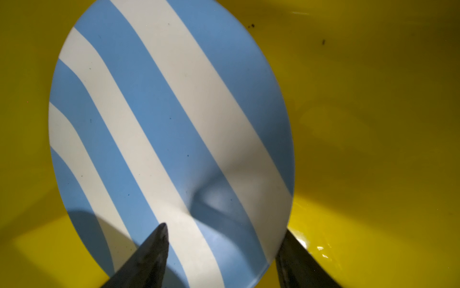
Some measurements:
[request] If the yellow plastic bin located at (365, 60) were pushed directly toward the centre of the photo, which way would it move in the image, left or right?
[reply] left
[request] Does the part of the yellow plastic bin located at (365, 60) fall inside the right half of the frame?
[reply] yes
